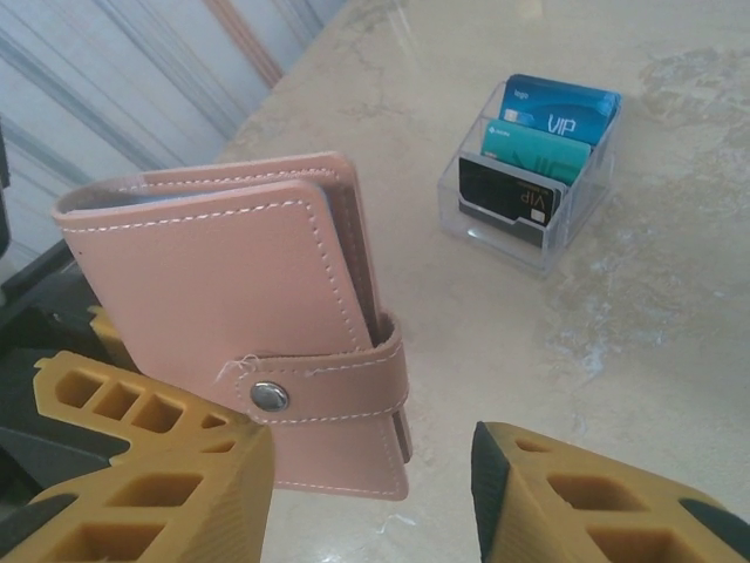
For a narrow frame that holds only half the photo, right or left, which half should go in so the part of the card holder at (x=232, y=280) is excluded?

right

If this image were mirrored left-to-right, would the silver snap then be to the right or left of the teal credit card at (x=556, y=157)?

right

To get the silver snap sliding toward the teal credit card at (x=556, y=157), which side of it do I hit, left or right, camera view?

left

If a gradient fades the image to black at its bottom edge, which of the silver snap or the teal credit card at (x=556, y=157) would be dimmed more?

the silver snap

In a camera coordinate system whose z axis points into the scene, would the teal credit card at (x=556, y=157) sit at a higher z than the silver snap?

yes

With depth measured from the camera, does `depth(the teal credit card at (x=556, y=157)) > depth(the silver snap)` hold?

yes

